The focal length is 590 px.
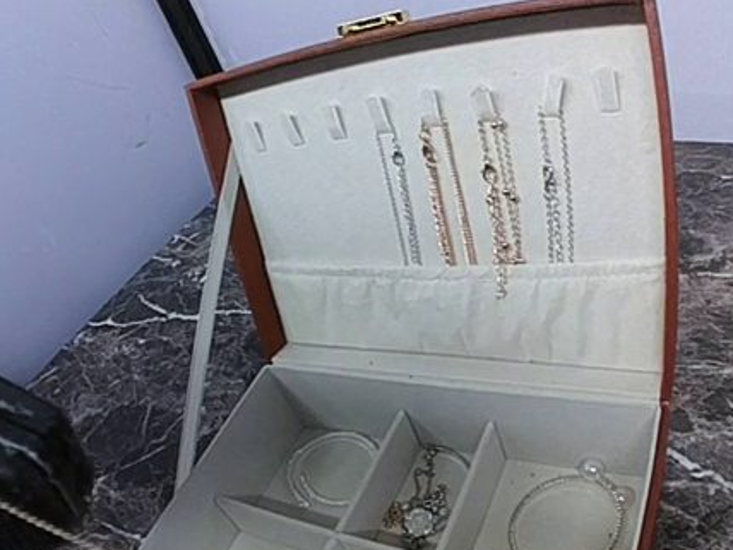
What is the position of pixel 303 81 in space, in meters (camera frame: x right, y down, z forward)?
(-0.030, -0.095, 0.278)

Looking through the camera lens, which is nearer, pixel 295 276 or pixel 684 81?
pixel 295 276

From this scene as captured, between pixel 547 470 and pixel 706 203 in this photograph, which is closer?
pixel 547 470

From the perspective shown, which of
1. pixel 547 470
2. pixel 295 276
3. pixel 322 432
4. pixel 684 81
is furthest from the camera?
pixel 684 81

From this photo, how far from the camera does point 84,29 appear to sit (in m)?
0.645

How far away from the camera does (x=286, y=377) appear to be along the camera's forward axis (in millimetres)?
342

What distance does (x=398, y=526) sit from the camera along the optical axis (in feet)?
0.956

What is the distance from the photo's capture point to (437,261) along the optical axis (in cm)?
28.9

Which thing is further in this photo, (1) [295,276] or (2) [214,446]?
(1) [295,276]

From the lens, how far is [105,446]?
432 millimetres

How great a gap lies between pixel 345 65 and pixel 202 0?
1.928ft

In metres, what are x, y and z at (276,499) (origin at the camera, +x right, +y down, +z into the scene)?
(-0.054, 0.135, 0.333)

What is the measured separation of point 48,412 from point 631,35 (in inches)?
8.89

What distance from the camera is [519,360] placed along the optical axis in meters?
0.282

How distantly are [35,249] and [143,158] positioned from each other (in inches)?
7.74

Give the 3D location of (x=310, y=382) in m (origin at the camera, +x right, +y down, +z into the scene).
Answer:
(-0.032, 0.063, 0.337)

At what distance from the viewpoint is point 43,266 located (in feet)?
2.048

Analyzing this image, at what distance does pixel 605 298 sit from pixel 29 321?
2.029 ft

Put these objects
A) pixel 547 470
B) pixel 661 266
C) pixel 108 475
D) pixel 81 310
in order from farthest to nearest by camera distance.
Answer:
pixel 81 310, pixel 108 475, pixel 547 470, pixel 661 266

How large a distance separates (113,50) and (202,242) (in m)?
0.293

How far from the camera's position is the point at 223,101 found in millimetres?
307

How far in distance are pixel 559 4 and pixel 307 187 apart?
160mm

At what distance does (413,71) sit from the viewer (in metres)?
0.250
